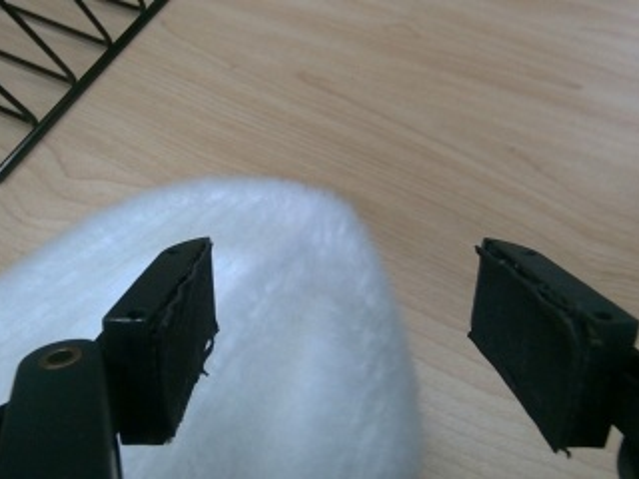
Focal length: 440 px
camera range to point (166,150): 0.211 metres.
true distance point (428,66) to point (262,226): 0.132 metres.
point (404,342) depth from viewpoint: 0.177 metres.
camera range to point (262,226): 0.191 metres.
distant one of point (450,366), point (624,336): Point (450,366).
Distance (point (624,336), point (166,150)): 0.198 metres.
